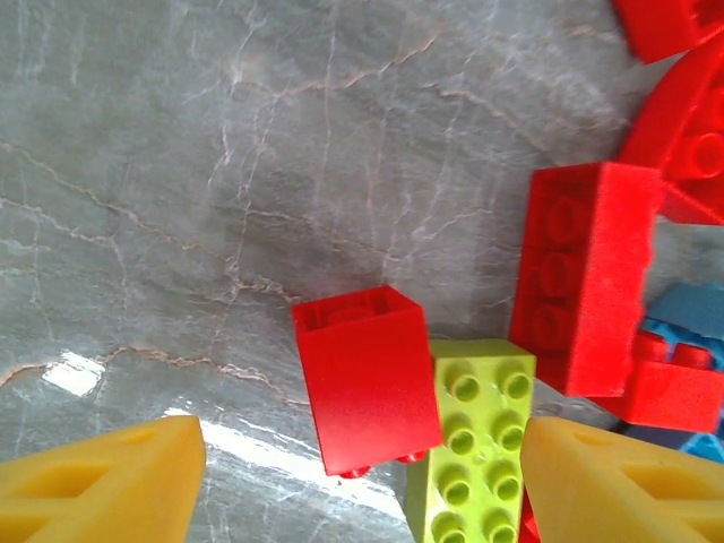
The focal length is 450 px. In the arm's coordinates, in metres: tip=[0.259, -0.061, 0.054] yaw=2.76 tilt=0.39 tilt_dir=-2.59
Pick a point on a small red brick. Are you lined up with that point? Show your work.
Small red brick: pixel (367, 379)
Spot straight below the gripper: (348, 407)
Gap right in the image: about 0.005 m
Gap up in the image: about 0.006 m
Image right, in the arm's axes = (cos(yaw), sin(yaw)) = (cos(2.76), sin(2.76)) = (-0.928, 0.372)
Image up, in the arm's axes = (-sin(yaw), cos(yaw)) = (-0.372, -0.928)
Move = gap right * image right + gap up * image up = 0.005 * (-0.928, 0.372) + 0.006 * (-0.372, -0.928) = (-0.007, -0.004) m
New position = tip + move = (0.259, -0.061) + (-0.007, -0.004) = (0.252, -0.065) m
Length of the move = sqrt((-0.007)^2 + (-0.004)^2) = 0.008 m
Lined up (within 0.02 m)? 0.008 < 0.02, so yes
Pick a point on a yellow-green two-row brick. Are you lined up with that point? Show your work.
Yellow-green two-row brick: pixel (475, 442)
Spot straight below the gripper: (348, 407)
Gap right in the image: about 0.039 m
Gap up in the image: about -0.020 m
Image right, in the arm's axes = (cos(yaw), sin(yaw)) = (cos(2.76), sin(2.76)) = (-0.928, 0.372)
Image up, in the arm's axes = (-sin(yaw), cos(yaw)) = (-0.372, -0.928)
Move = gap right * image right + gap up * image up = 0.039 * (-0.928, 0.372) + (-0.020) * (-0.372, -0.928) = (-0.029, 0.033) m
New position = tip + move = (0.259, -0.061) + (-0.029, 0.033) = (0.230, -0.028) m
Length of the move = sqrt((-0.029)^2 + 0.033^2) = 0.044 m
Lined up (within 0.02 m)? 0.044 >= 0.02, so no
